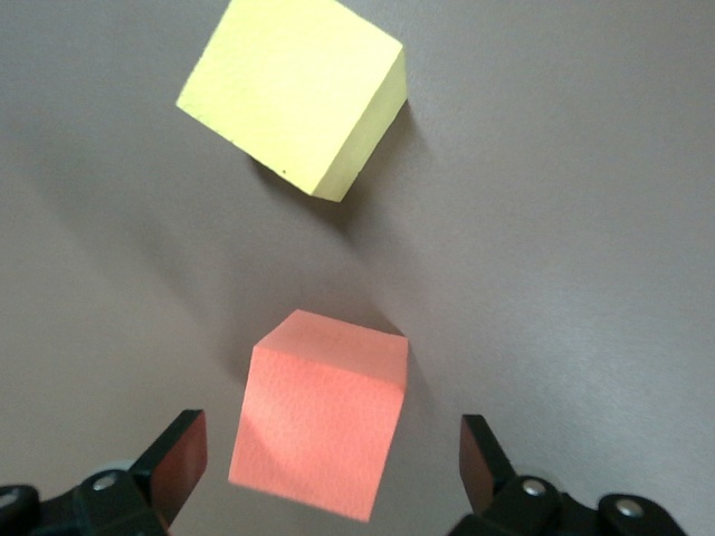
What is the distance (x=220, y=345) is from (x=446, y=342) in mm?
120

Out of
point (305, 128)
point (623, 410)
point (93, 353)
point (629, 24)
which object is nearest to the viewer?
point (305, 128)

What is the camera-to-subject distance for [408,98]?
0.206 m

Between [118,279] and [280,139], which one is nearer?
[280,139]

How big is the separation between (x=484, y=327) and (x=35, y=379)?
254 millimetres

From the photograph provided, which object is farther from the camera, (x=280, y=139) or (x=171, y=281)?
(x=171, y=281)

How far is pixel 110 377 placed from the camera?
0.243 metres

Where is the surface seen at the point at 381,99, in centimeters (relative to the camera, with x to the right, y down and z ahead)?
(0.8, -6.4, 15.9)

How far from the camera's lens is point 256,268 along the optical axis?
0.225m

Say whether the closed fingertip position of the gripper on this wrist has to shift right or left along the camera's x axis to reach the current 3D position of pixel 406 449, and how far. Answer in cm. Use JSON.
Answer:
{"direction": "right", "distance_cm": 3.4}

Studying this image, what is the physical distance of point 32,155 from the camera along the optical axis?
0.751ft

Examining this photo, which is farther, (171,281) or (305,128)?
(171,281)

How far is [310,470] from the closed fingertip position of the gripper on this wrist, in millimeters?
21

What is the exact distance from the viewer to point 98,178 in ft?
0.745

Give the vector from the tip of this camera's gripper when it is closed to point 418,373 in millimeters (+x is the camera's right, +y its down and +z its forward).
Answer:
(40, -10, 60)

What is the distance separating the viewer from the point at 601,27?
7.61 inches

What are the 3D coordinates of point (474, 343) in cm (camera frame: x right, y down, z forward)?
(5.7, 3.6, 21.9)

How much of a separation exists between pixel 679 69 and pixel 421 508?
0.249 m

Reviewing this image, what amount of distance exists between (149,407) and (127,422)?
1.7cm

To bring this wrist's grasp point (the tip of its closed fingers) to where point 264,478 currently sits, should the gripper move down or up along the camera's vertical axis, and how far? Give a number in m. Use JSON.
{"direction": "down", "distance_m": 0.021}

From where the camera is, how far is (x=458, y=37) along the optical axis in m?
0.200

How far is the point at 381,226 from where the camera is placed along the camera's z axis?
0.216 metres

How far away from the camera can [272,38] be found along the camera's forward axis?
147 millimetres

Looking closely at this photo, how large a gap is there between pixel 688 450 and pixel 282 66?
0.850 ft

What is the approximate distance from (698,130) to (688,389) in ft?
0.406

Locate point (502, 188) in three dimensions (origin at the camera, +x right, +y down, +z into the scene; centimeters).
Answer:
(6.8, -4.1, 20.7)

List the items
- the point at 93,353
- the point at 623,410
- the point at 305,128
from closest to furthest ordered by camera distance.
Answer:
1. the point at 305,128
2. the point at 623,410
3. the point at 93,353
